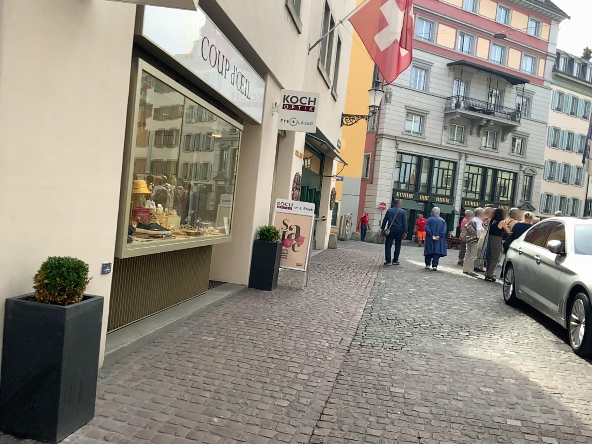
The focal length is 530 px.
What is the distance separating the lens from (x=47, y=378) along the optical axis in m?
2.66

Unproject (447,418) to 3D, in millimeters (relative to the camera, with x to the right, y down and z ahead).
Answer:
(990, 1277, 3436)

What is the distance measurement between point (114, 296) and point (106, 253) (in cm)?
79

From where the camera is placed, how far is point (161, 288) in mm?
4901

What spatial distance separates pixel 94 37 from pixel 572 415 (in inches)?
157

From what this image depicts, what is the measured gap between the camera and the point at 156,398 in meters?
3.34

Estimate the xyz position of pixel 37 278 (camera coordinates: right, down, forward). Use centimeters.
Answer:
(-137, 30, 279)

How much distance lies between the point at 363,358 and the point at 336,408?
125cm

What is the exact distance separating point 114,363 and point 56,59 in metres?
2.12

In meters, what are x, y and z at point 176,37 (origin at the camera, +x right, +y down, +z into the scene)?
(-1.04, -1.61, 4.62)

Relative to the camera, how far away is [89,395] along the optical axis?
115 inches

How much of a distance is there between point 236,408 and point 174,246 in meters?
1.83

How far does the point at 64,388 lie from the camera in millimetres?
2647

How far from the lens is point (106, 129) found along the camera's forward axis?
3.47m

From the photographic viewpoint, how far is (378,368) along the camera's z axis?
4.45m

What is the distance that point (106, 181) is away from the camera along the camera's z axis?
3558 millimetres

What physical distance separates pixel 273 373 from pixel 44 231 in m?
2.01

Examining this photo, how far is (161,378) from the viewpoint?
367cm
